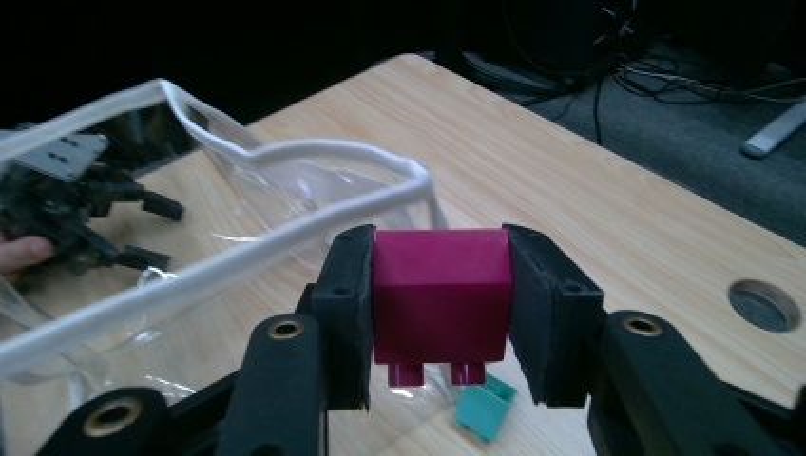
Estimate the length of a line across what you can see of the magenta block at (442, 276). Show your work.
True size ≈ 2.9 cm
Edge pixels: (442, 230), (442, 361)
Size in the image = 361 − 230 = 131 px
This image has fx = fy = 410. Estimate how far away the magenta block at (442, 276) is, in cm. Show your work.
Depth = focal length × true size ÷ size in the image = 410 × 2.9 ÷ 131 = 9.1 cm
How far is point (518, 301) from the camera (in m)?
0.084
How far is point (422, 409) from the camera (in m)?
0.300
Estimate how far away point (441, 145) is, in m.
0.498
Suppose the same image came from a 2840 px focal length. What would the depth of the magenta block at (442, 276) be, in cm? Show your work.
Depth = focal length × true size ÷ size in the image = 2840 × 2.9 ÷ 131 = 62.9 cm
